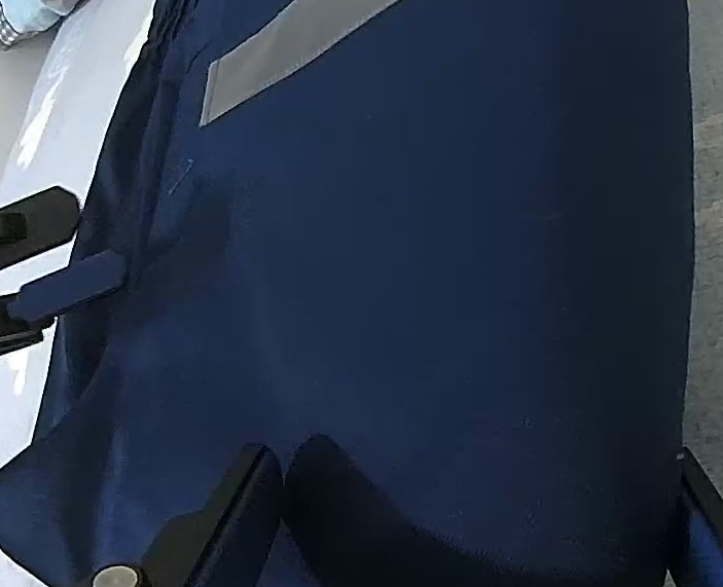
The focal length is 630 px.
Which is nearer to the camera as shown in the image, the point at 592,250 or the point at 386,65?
the point at 592,250

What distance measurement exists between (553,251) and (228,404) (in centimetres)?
9.4

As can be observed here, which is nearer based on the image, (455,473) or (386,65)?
(455,473)

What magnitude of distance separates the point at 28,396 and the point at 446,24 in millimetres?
481

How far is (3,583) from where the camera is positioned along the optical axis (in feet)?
1.511

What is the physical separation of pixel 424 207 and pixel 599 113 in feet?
0.122

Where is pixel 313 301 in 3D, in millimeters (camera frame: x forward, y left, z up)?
(139, 11, -2)

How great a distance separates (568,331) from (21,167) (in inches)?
34.43

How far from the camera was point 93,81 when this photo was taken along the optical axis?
0.598 meters

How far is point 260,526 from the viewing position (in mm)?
108

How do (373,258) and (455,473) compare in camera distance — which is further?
(373,258)

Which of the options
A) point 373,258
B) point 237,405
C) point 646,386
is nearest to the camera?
point 646,386

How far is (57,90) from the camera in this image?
0.754 meters

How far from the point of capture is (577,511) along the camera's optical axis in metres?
0.090

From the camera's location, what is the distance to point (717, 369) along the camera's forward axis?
4.63 inches

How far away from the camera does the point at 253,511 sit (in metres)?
0.105

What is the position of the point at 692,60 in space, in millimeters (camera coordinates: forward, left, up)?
(138, -83, 61)

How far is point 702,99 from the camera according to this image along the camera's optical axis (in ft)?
0.438

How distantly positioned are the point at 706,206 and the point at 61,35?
3.454ft

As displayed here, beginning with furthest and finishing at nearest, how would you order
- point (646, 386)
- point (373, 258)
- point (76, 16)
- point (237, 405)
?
1. point (76, 16)
2. point (237, 405)
3. point (373, 258)
4. point (646, 386)

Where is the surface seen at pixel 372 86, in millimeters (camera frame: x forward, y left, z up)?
(138, -2, 47)

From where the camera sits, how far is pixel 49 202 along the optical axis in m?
0.204

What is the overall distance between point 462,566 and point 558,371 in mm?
37
